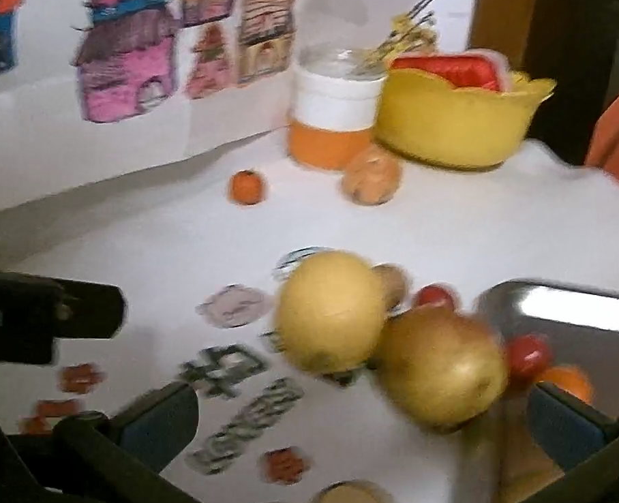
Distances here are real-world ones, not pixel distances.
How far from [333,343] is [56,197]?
8.37 inches

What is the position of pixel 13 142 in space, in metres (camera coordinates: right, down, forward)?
(-0.177, -0.065, 0.262)

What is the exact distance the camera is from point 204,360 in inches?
9.72

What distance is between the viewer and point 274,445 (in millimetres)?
206

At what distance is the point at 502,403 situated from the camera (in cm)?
22.8

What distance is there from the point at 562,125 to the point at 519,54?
0.254 metres

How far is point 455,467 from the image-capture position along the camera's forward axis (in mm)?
200

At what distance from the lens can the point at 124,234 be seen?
337 millimetres

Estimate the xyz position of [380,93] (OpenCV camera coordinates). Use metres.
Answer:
(0.062, -0.142, 0.440)

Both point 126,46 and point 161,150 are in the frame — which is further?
point 161,150

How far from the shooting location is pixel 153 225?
1.156 feet

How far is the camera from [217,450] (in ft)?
0.658

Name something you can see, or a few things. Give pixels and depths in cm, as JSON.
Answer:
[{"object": "red cherry tomato", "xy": [527, 352], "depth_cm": 24.4}]

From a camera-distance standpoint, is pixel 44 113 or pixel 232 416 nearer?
pixel 232 416

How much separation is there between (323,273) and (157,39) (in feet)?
0.672

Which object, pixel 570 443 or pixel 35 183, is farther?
pixel 35 183

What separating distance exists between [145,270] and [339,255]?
0.438 feet

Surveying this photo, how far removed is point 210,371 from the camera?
0.791 feet
